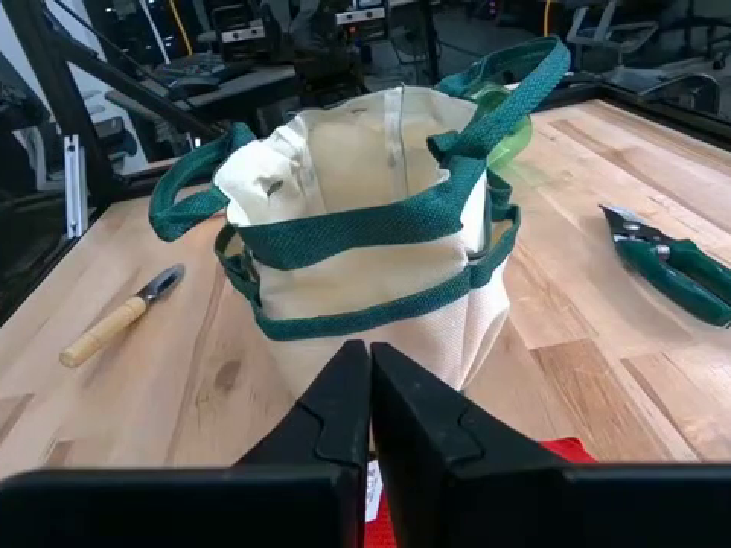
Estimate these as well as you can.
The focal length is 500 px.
Q: If I flick the wooden tool handle sideways toward whichever left-or-right border of the image is farthest, does it go right or left? Answer in JSON.
A: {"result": "right"}
Q: If the left half of the photo were blacked out, could you still see the wooden tool handle? Answer in JSON.
A: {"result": "no"}
